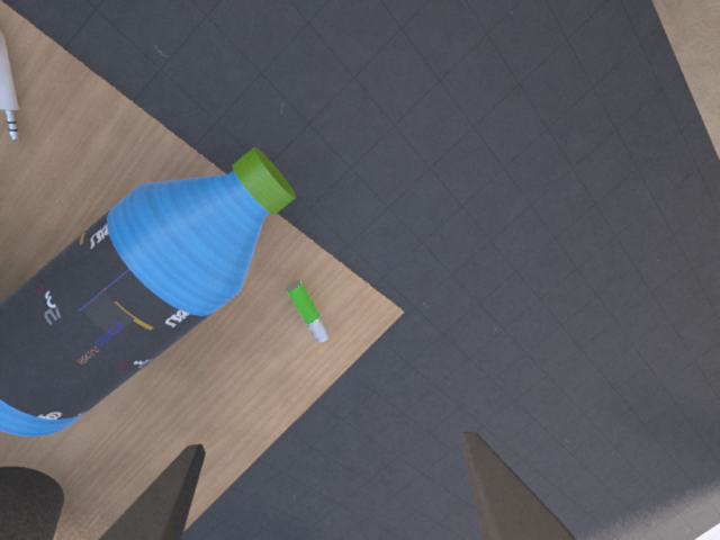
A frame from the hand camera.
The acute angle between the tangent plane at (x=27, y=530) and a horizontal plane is 82 degrees.
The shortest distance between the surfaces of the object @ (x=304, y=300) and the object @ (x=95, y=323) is 4 cm.
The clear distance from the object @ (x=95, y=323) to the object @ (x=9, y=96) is 5 cm.
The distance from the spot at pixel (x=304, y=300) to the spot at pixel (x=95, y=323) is 11 cm.
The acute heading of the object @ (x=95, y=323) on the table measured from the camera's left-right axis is 36 degrees.
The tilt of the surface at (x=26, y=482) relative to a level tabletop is 82 degrees.
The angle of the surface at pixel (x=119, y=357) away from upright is 65 degrees.
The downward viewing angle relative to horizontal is 62 degrees.
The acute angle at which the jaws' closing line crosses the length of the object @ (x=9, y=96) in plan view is 81 degrees.
